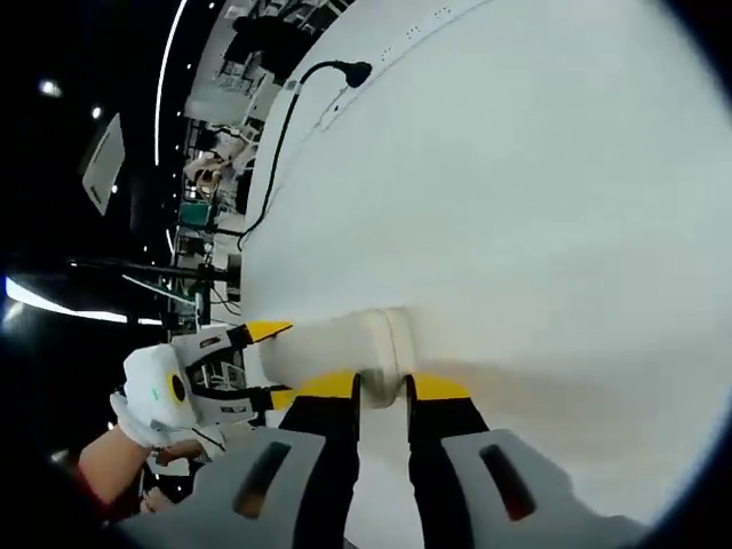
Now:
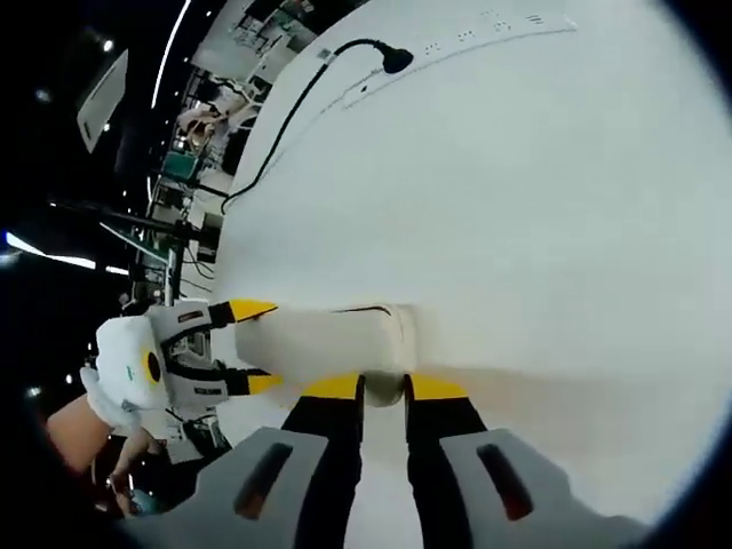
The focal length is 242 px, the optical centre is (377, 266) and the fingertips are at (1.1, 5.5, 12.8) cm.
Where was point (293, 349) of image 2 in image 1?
[306, 361]
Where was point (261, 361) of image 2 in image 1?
[281, 377]
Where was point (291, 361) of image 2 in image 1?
[305, 373]
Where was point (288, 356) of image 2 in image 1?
[303, 368]
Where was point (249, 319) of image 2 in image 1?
[267, 339]
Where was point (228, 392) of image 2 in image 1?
[252, 409]
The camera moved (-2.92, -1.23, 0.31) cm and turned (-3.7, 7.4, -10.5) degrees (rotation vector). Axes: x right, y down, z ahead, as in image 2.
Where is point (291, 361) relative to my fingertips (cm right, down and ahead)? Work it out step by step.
Match in image 1: (305, 373)
Lens distortion: small
Without the rotation = (305, 373) rotated by (3.7, -7.4, 10.5) degrees = (254, 342)
Parallax in x = 254 - 291 = -37 px
Pixels from centre = 254 - 377 = -123 px
Depth = (focal length * move right - pixels from centre * move ahead) / parallax = (242 * (-2.92) - (-123) * 0.31) / (-37) = (-706.64 - (-38.13)) / (-37) = -668.51 / (-37) = 18.1 cm
Right of the camera ~ -7.2 cm
Down from the camera ~ 7.9 cm
Offset = (right, down, depth) - fingertips = (-7.2, 7.9, 18.1) - (1.1, 5.5, 12.8) = (-8.3, 2.4, 5.3) cm
Would closing now pinch that exact spot? no
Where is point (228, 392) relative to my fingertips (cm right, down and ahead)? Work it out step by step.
Match in image 1: (252, 409)
Lens distortion: large, but it mostly cancels out here
Without the rotation = (252, 409) rotated by (3.7, -7.4, 10.5) degrees = (190, 371)
Parallax in x = 190 - 228 = -38 px
Pixels from centre = 190 - 377 = -187 px
Depth = (focal length * move right - pixels from centre * move ahead) / parallax = (242 * (-2.92) - (-187) * 0.31) / (-38) = (-706.64 - (-57.97)) / (-38) = -648.67 / (-38) = 17.1 cm
Right of the camera ~ -14.0 cm
Down from the camera ~ 11.8 cm
Offset = (right, down, depth) - fingertips = (-14.0, 11.8, 17.1) - (1.1, 5.5, 12.8) = (-15.1, 6.3, 4.3) cm
Would closing now pinch that exact spot? no
